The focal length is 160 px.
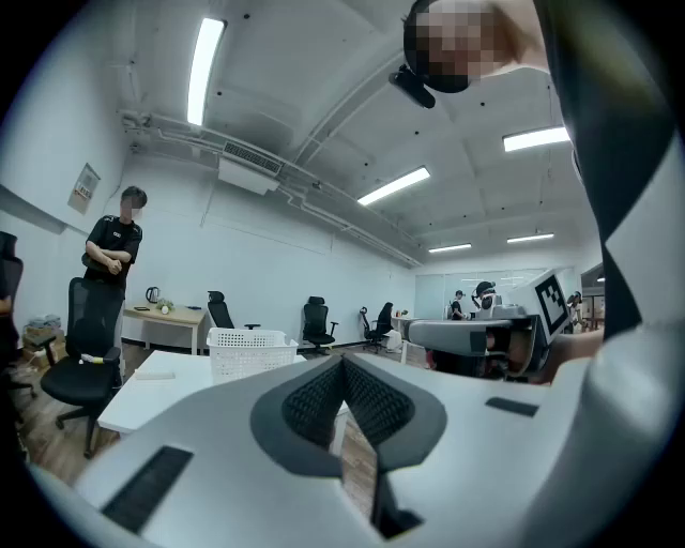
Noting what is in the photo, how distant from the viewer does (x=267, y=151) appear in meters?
1.755

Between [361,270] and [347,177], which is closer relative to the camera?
[347,177]

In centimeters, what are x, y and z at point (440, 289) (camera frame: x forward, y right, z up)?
(506.9, 336.9, -49.1)

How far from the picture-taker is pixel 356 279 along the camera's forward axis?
4.191 metres

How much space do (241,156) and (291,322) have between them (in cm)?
292.6

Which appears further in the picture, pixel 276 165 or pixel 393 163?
pixel 393 163

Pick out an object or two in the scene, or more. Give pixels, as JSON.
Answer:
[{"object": "pale desk", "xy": [149, 392]}]

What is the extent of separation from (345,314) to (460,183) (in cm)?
394.7

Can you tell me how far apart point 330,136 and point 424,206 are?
9.912 feet

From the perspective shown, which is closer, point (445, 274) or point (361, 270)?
point (361, 270)

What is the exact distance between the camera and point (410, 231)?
5390 millimetres

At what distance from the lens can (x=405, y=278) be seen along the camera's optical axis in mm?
5769

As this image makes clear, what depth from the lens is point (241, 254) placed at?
2520 millimetres

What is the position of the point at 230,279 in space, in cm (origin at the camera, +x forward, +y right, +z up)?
(239.6, -185.6, -7.7)

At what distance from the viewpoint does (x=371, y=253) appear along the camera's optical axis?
4646 mm

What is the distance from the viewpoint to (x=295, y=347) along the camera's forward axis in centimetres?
62.5

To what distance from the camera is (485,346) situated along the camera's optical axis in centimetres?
10.9

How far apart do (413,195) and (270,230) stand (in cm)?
329.7
